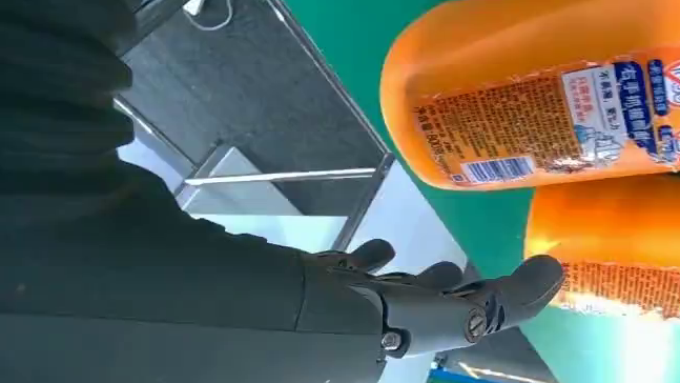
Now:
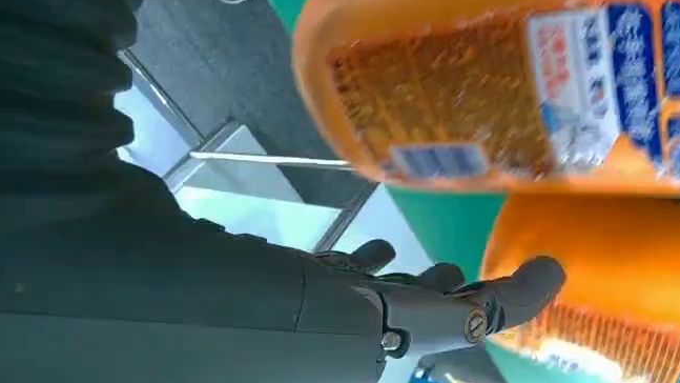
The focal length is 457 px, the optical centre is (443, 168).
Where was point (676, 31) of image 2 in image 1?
[657, 78]
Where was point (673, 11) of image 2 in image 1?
[654, 67]
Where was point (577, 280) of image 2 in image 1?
[598, 243]
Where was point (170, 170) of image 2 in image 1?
hidden
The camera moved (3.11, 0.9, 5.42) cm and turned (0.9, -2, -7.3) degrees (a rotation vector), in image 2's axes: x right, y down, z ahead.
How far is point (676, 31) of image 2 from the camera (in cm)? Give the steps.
Same point in image 1: (657, 78)
Lens distortion: small
With the camera's turn undone = (657, 78) rotated by (-0.9, 2, 7.3) degrees = (686, 113)
Parallax in y = 113 - 31 = 82 px
Pixels from centre = 113 - 168 = -55 px
Depth = (focal length · move down - pixels from centre · move ahead) / parallax = (457 · 0.9 - (-55) · 5.42) / 82 = (411.3 - (-298.1)) / 82 = 709.4 / 82 = 8.7 cm
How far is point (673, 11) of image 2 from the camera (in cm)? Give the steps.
Same point in image 1: (654, 67)
Lens distortion: small
With the camera's turn undone = (654, 67) rotated by (-0.9, 2, 7.3) degrees = (684, 102)
Parallax in y = 102 - 11 = 91 px
Pixels from centre = 102 - 168 = -66 px
Depth = (focal length · move down - pixels from centre · move ahead) / parallax = (457 · 0.9 - (-66) · 5.42) / 91 = (411.3 - (-357.72)) / 91 = 769.02 / 91 = 8.5 cm
